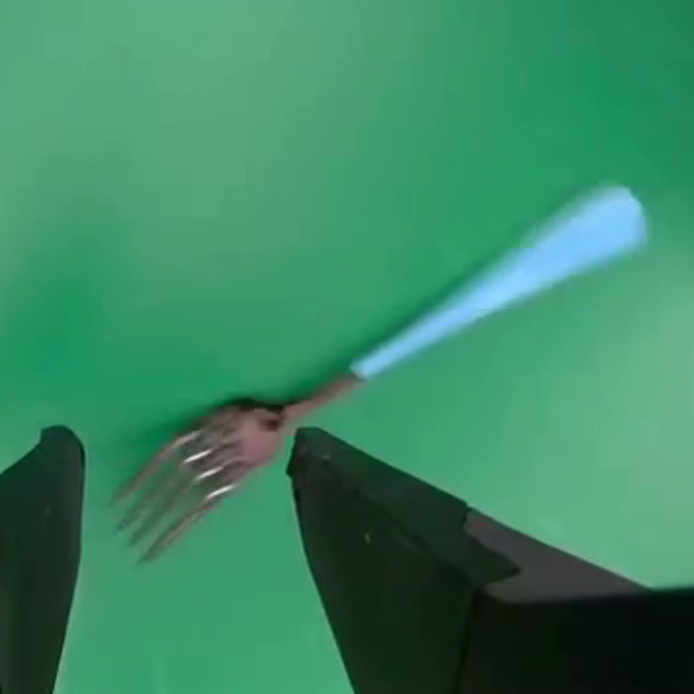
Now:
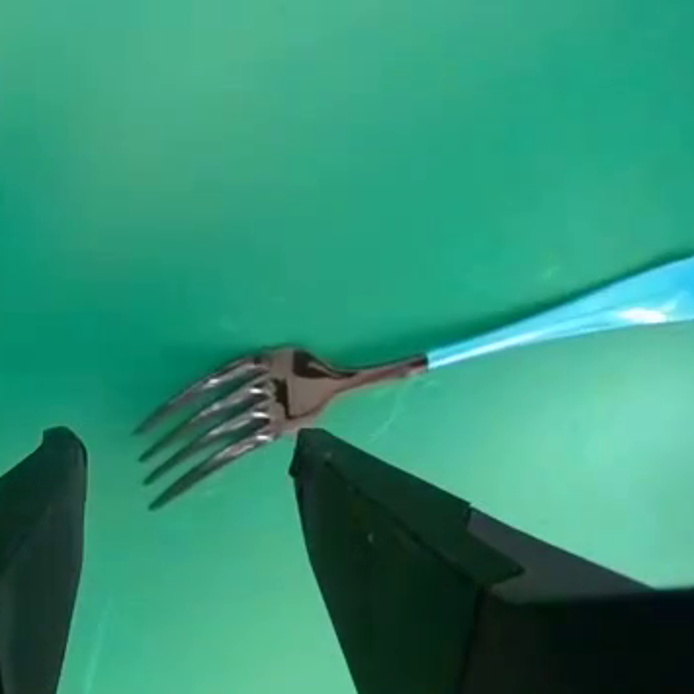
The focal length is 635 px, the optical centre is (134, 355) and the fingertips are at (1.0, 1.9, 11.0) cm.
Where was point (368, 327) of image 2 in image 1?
[299, 359]
